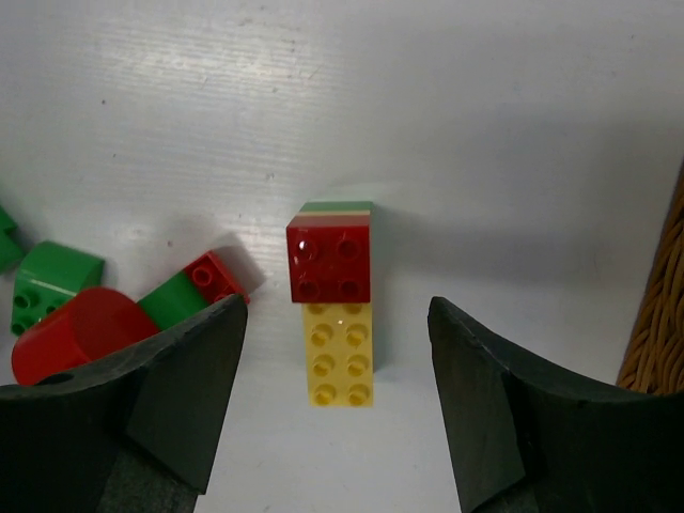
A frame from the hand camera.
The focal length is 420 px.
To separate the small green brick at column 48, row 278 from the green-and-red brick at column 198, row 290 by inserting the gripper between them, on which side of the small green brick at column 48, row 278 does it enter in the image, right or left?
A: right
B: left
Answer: A
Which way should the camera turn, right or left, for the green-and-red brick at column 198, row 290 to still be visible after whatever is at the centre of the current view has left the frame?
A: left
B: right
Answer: A
